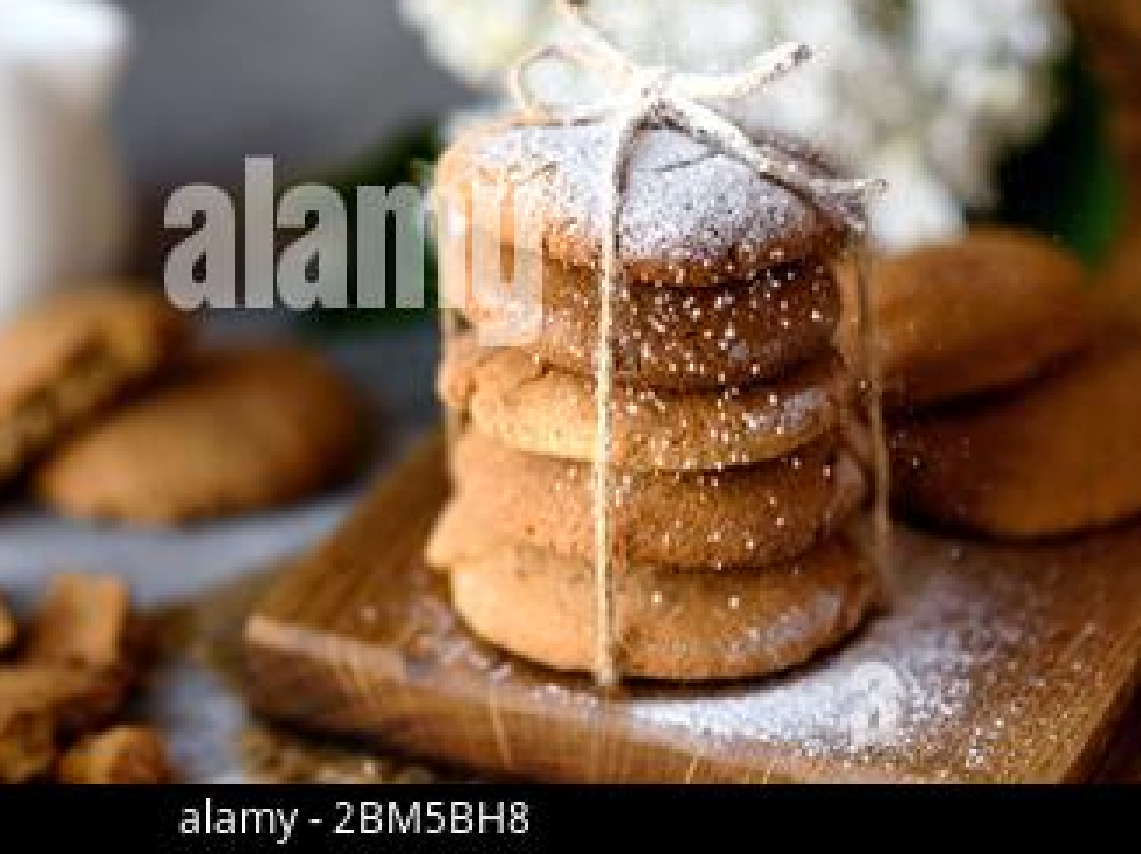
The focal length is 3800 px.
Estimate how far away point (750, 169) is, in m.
0.605
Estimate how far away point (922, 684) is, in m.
0.616
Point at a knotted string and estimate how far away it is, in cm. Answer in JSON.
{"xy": [719, 138], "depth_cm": 60.9}
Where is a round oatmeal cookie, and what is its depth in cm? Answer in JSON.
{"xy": [645, 509], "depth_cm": 61.0}
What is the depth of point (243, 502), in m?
0.713
